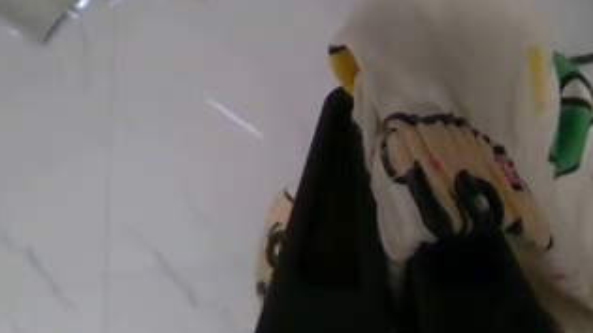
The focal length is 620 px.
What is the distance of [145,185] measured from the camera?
140.3 cm

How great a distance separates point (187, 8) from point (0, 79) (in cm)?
55.9

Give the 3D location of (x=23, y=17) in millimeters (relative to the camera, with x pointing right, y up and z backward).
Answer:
(-700, 384, -1561)

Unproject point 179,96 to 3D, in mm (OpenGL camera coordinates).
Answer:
(-270, 164, -1431)

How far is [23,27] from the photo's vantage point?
1.58 metres

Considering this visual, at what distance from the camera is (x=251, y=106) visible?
136.4cm

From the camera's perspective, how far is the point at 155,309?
1322mm

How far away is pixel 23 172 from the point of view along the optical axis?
152.9 cm

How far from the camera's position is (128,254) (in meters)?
1.37

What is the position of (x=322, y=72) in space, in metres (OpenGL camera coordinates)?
(0.060, 0.207, -1.321)

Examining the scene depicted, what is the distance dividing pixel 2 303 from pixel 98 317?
0.876ft

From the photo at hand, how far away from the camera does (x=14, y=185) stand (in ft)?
5.02

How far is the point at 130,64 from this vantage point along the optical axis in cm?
150.0

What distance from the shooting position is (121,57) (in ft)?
4.97
